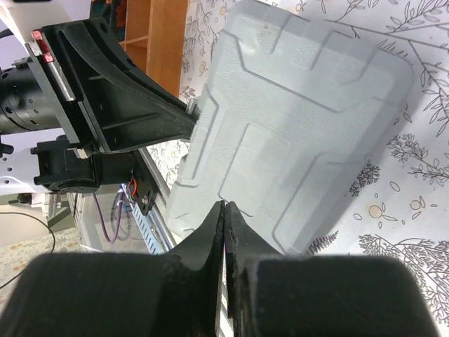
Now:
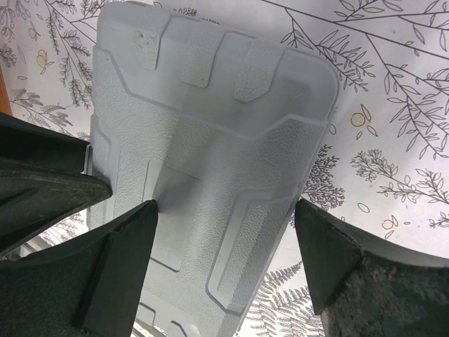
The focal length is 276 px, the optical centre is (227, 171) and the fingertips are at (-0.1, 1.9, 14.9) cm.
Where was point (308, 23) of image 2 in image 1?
[366, 36]
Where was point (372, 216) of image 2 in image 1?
[401, 195]
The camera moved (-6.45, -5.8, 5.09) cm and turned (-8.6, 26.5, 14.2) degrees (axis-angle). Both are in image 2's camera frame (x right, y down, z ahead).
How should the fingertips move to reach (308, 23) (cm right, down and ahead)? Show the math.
Same point in image 1: (366, 36)
Lens distortion: small
With the camera's turn undone = (366, 36) rotated by (8.6, -26.5, -14.2) degrees = (194, -20)
Shift in x = 194 - 308 = -114 px
Pixels from centre = 194 - 227 = -33 px
Depth = (focal length · move right - pixels from centre · move ahead) / shift = (276 · (-6.45) - (-33) · 5.09) / (-114) = (-1780.2 - (-167.97)) / (-114) = -1612.23 / (-114) = 14.1 cm
Right of the camera ≈ 4.2 cm
Down from the camera ≈ -7.7 cm
From the fingertips = (right, down, depth) - fingertips = (4.2, -7.7, 14.1) - (-0.1, 1.9, 14.9) = (4.3, -9.6, -0.8) cm
If I closed now, would that point be between the fingertips? no
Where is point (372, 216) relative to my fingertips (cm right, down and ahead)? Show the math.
Same point in image 1: (401, 195)
Lens distortion: small
With the camera's turn undone = (401, 195) rotated by (8.6, -26.5, -14.2) degrees = (252, 130)
Shift in x = 252 - 372 = -120 px
Pixels from centre = 252 - 227 = 25 px
Depth = (focal length · move right - pixels from centre · move ahead) / shift = (276 · (-6.45) - 25 · 5.09) / (-120) = (-1780.2 - 127.25) / (-120) = -1907.45 / (-120) = 15.9 cm
Right of the camera = (x - centre x) · depth / focal length = (372 - 227) · 15.9 / 276 = 8.4 cm
Down from the camera = (y - centre y) · depth / focal length = (216 - 171) · 15.9 / 276 = 2.6 cm
From the fingertips = (right, down, depth) - fingertips = (8.4, 2.6, 15.9) - (-0.1, 1.9, 14.9) = (8.5, 0.7, 1.0) cm
If I closed now, would that point be between the fingertips? no
